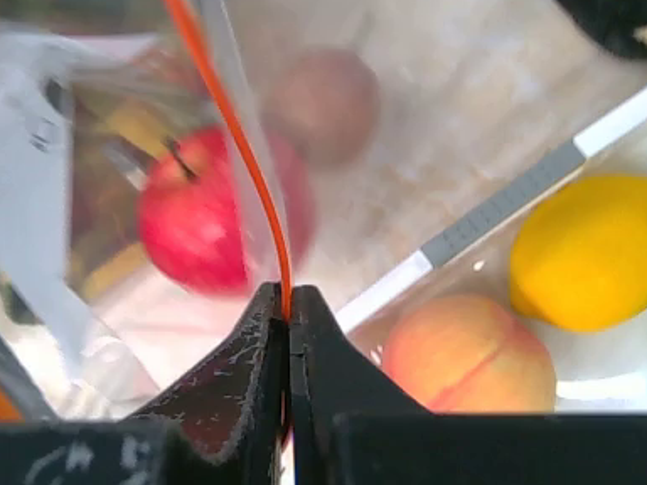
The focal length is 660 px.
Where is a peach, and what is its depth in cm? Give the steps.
Position in the image: (460, 354)
Endpoints: (383, 353), (548, 353)
Apparent size = 548 − 383 = 165 px
True size ≈ 7.6 cm
Distance from the camera = focal length × true size ÷ apparent size = 660 × 7.6 ÷ 165 = 30.4 cm
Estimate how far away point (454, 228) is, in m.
0.29
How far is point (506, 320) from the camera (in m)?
0.31
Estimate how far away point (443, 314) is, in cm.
31.2
